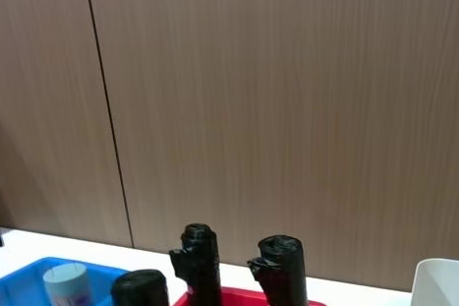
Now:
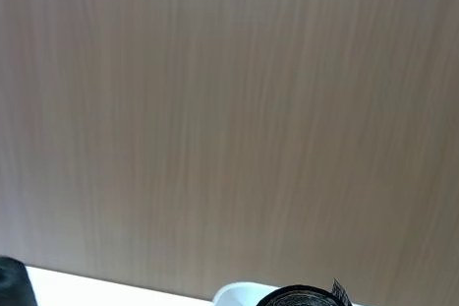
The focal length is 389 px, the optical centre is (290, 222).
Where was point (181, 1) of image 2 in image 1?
[365, 49]
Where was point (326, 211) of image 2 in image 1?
out of view
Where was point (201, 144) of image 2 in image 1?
[380, 155]
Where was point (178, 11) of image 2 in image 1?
[362, 56]
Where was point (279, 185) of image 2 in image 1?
[448, 183]
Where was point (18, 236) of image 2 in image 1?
[233, 243]
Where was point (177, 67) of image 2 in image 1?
[361, 98]
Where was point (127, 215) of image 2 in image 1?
[318, 220]
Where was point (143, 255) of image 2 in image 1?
[330, 252]
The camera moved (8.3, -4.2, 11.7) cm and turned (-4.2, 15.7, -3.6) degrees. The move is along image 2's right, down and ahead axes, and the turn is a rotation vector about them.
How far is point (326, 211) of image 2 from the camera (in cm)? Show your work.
Same point in image 1: out of view, so can't triangulate
Depth ≈ 45.8 cm
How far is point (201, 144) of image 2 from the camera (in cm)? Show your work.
Same point in image 1: (380, 155)
Lens distortion: small
Corrected for the turn = (380, 155) rotated by (4.2, -15.7, 3.6) degrees = (277, 130)
Parallax in x = 277 − 201 = 76 px
Pixels from centre = 277 − 290 = -13 px
Depth = (focal length × move right − pixels from centre × move ahead) ÷ parallax = (389 × 8.3 − (-13) × 11.7) ÷ 76 = (3228.7 − (-152.1)) ÷ 76 = 3380.8 ÷ 76 = 44.5 cm
